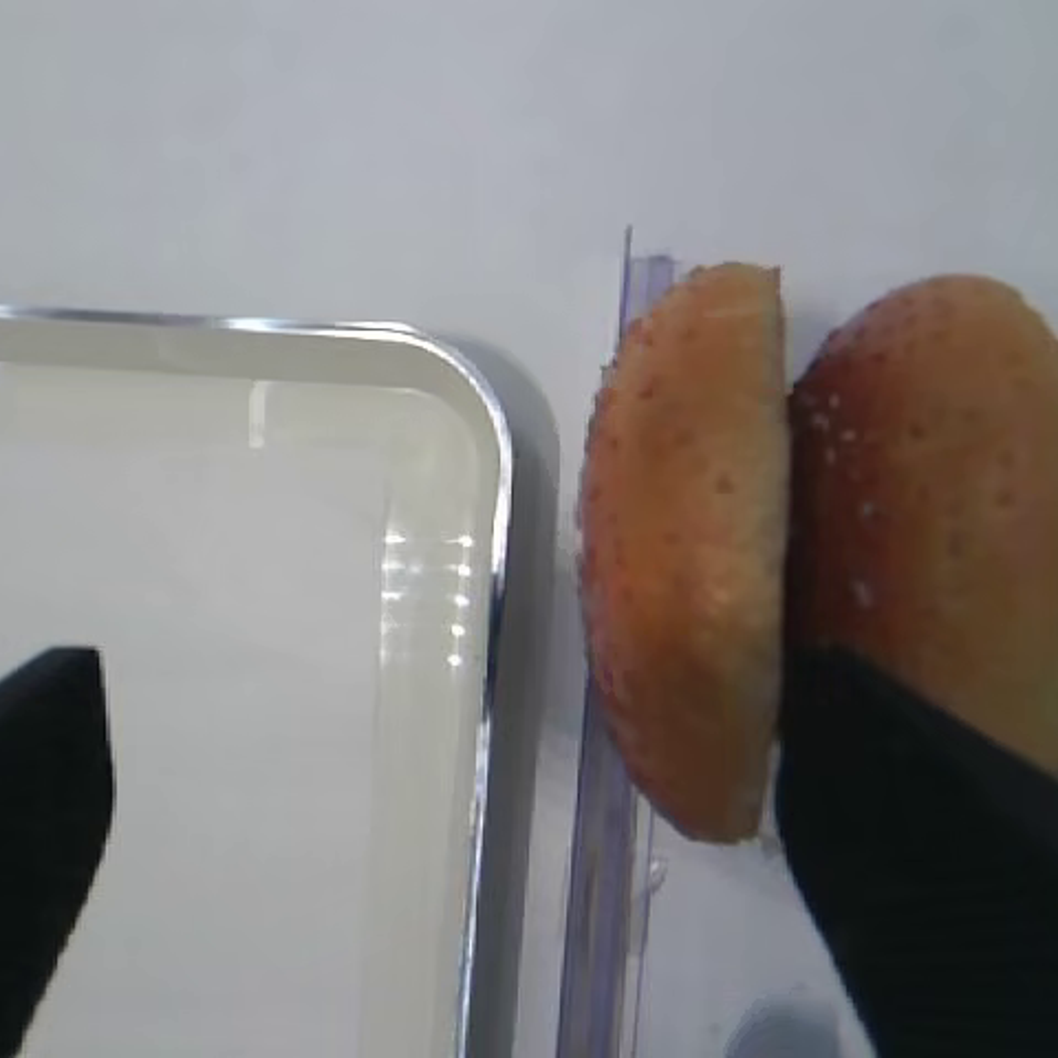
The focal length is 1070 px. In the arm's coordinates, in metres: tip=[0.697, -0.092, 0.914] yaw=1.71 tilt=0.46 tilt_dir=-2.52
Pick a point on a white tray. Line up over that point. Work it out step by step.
White tray: at (474, 664)
Where the gripper would land: (561, 618)
Offset right in the picture ≈ -0.020 m
Offset up in the picture ≈ -0.010 m
Picture right, in the arm's axes = (cos(yaw), sin(yaw)) = (cos(1.71), sin(1.71)) = (-0.139, 0.990)
Picture up, in the arm's axes = (-sin(yaw), cos(yaw)) = (-0.990, -0.139)
Move = offset right × picture right + offset up × picture up = -0.020 × (-0.139, 0.990) + (-0.010) × (-0.990, -0.139) = (0.013, -0.018) m
Goal = tip + move = (0.697, -0.092) + (0.013, -0.018) = (0.710, -0.110) m
Length of the move = √(0.013² + (-0.018)²) = 0.022 m
Lined up before the move (within 0.02 m)? 0.022 ≥ 0.02, so no
